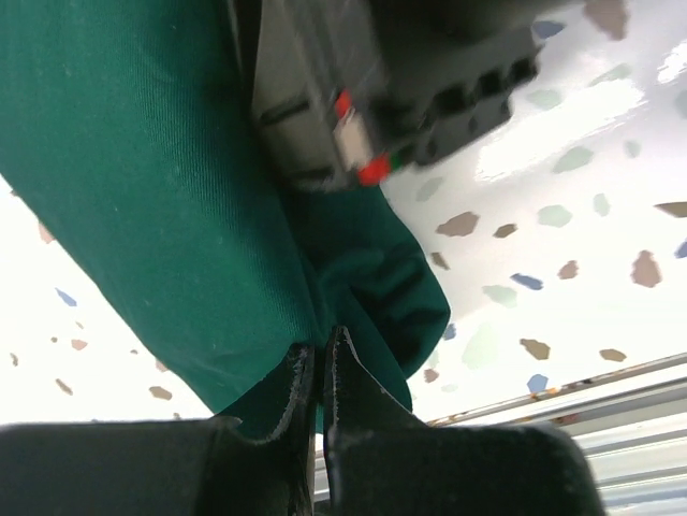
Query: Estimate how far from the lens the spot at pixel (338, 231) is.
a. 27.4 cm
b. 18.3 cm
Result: b.
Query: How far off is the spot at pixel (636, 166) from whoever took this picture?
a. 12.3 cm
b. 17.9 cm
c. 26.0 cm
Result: b.
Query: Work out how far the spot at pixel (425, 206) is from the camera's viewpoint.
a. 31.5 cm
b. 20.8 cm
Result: b.
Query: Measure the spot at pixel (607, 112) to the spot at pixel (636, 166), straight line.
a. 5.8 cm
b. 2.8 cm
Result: b.
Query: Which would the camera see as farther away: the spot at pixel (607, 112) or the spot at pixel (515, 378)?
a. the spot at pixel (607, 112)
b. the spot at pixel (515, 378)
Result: b.
